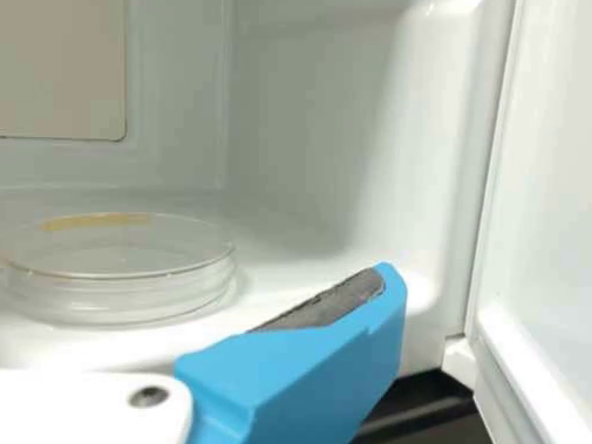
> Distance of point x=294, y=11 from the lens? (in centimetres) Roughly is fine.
33 centimetres
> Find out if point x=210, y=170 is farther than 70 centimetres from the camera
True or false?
False
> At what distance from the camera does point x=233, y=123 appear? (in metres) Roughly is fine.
0.41 metres
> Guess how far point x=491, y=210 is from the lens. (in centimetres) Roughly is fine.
22 centimetres
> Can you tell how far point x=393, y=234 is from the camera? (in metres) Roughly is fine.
0.26 metres
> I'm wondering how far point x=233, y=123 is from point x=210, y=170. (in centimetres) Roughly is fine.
4 centimetres
